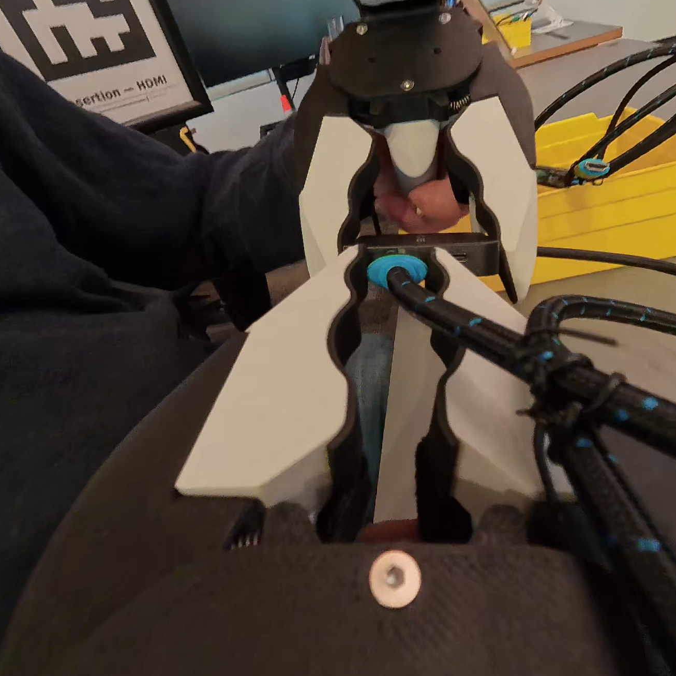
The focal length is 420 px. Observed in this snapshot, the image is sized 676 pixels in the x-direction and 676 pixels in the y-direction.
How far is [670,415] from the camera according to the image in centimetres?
4.9

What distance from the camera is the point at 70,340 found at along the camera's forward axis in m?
0.274

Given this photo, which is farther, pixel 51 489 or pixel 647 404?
pixel 51 489

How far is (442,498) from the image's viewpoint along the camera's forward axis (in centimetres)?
27.1

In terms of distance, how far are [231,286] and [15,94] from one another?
26.1 cm

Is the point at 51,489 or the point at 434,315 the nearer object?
the point at 434,315

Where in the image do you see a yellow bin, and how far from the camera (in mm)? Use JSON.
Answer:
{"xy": [622, 194], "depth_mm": 320}

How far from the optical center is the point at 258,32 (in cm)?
317.1

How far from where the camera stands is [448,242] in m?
0.148

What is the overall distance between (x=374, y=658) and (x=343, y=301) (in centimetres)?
7.2

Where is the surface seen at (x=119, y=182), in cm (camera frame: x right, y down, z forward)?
(-18.6, -14.0, 38.1)

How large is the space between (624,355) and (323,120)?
0.929 feet

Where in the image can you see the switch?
[461, 251]

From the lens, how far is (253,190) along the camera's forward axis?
1.212 ft

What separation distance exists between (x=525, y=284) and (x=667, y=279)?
0.970ft

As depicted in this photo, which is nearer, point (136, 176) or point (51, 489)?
point (51, 489)

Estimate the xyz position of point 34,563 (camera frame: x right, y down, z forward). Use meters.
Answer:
(-0.134, 0.099, 0.224)

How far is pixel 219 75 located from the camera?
3460 mm

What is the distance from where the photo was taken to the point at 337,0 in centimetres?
289.4
